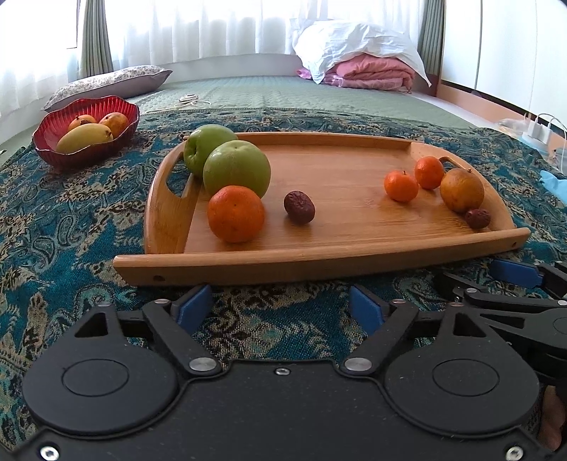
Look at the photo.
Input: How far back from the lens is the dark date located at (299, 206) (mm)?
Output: 208 millimetres
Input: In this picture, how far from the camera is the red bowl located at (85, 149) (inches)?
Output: 12.2 inches
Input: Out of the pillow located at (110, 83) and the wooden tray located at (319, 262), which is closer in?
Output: the wooden tray
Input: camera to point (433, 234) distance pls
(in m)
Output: 0.213 metres
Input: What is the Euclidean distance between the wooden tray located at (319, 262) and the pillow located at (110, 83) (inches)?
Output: 51.6 inches
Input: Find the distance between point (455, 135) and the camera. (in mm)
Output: 572 millimetres
